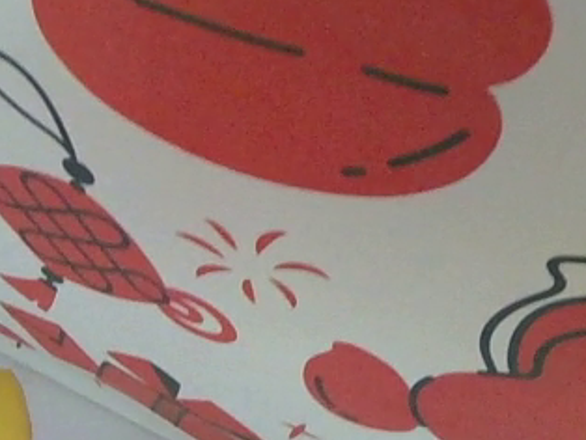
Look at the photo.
From the camera's point of view, is the printed wall at 316,60 more than 0.2 m away?
=> No
How far is the surface at 325,209 from me, looking through this camera?
=> 0.099 m
Judging from the image, how far is the surface at 6,192 from the printed wall at 316,60?
=> 0.089 m
Hey, which is nearer the camera, the surface at 116,343 or the surface at 6,192?
=> The surface at 6,192
How far off is the surface at 441,338 from whoever took this picture?
=> 0.111 m
